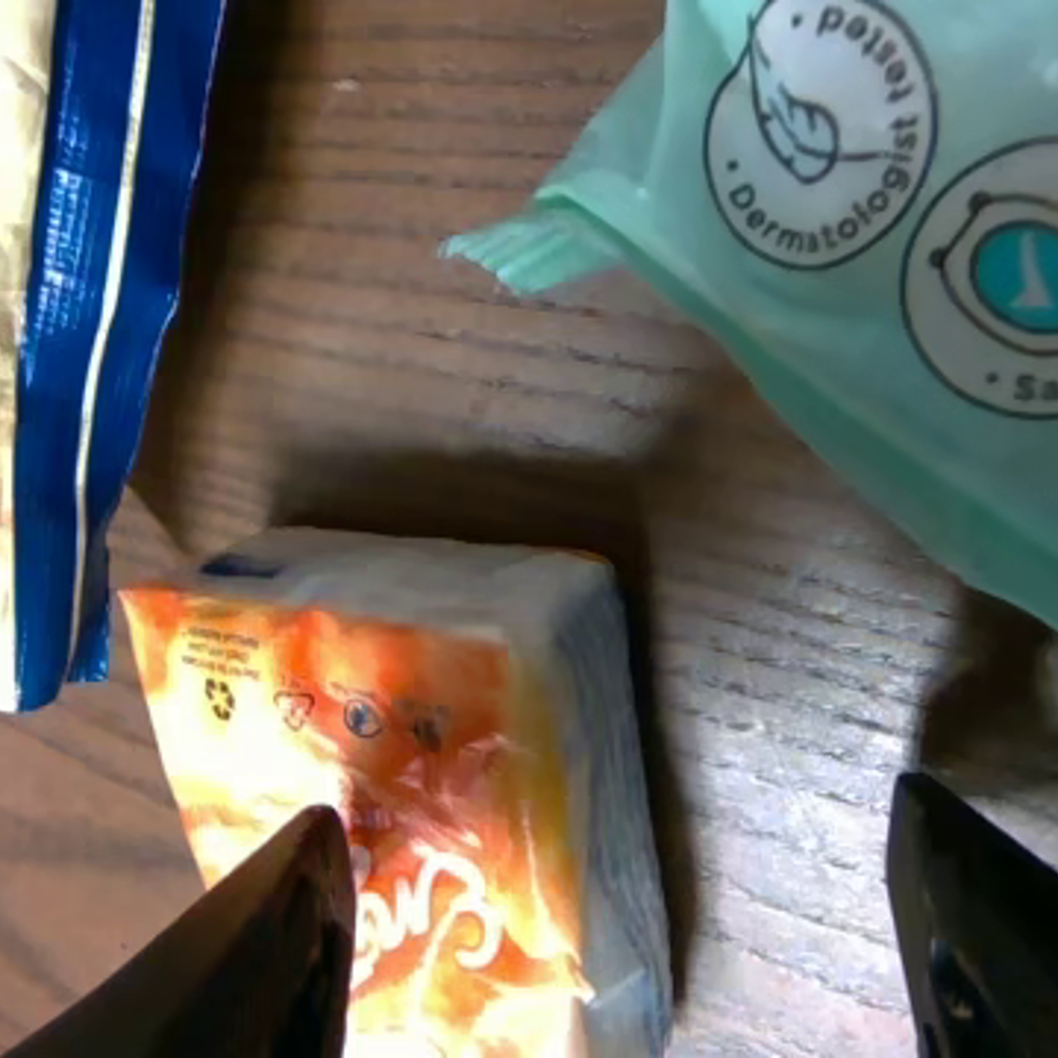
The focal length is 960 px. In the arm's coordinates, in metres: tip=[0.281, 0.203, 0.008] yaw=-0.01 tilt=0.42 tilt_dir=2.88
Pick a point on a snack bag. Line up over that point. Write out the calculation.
Snack bag: pixel (383, 677)
Spot straight below the gripper: (592, 875)
Gap right in the image ≈ -0.018 m
Gap up in the image ≈ 0.022 m
Image right, in the arm's axes = (cos(yaw), sin(yaw)) = (cos(-0.01), sin(-0.01)) = (1.000, -0.010)
Image up, in the arm's axes = (-sin(yaw), cos(yaw)) = (0.010, 1.000)
Move = gap right × image right + gap up × image up = -0.018 × (1.000, -0.010) + 0.022 × (0.010, 1.000) = (-0.018, 0.022) m
New position = tip + move = (0.281, 0.203) + (-0.018, 0.022) = (0.263, 0.225) m
Distance to move = √((-0.018)² + 0.022²) = 0.028 m
Lined up already (within 0.02 m)? 0.028 ≥ 0.02, so no
